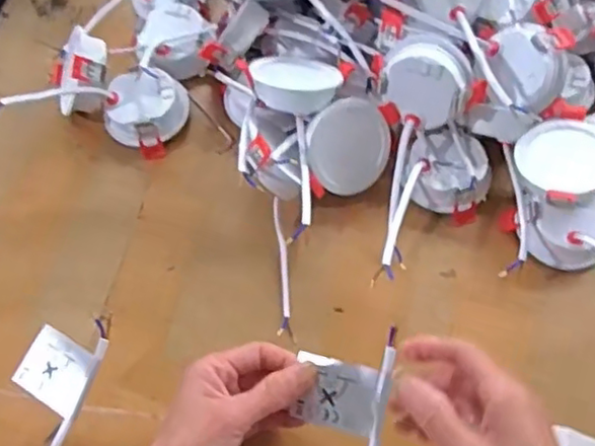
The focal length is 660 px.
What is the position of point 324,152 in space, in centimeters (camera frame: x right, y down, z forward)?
(2.1, -5.4, 50.2)

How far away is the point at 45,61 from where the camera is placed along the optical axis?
61.8 cm

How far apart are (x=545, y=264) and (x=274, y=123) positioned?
24.5 cm

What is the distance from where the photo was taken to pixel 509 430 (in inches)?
12.90

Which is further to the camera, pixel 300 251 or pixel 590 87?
pixel 590 87

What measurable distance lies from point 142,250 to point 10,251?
102mm

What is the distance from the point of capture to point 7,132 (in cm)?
56.5

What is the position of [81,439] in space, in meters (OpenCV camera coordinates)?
(-0.145, 0.146, 0.443)

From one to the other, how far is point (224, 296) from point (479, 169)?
22.2 cm

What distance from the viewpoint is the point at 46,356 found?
42.3cm

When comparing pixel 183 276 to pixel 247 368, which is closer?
pixel 247 368

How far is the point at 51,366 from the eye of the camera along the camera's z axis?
419mm

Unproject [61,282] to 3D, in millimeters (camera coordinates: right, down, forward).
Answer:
(-180, 45, 501)

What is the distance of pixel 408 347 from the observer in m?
0.399

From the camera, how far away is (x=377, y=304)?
1.604 ft

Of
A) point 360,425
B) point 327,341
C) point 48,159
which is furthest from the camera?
point 48,159

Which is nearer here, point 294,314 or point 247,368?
point 247,368

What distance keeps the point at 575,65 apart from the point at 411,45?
0.168 meters

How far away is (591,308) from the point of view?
1.597 ft

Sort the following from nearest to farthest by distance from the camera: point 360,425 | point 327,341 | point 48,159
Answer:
point 360,425 < point 327,341 < point 48,159

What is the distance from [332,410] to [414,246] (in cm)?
17.1

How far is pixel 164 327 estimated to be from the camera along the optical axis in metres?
0.487

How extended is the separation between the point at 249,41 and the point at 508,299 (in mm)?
295
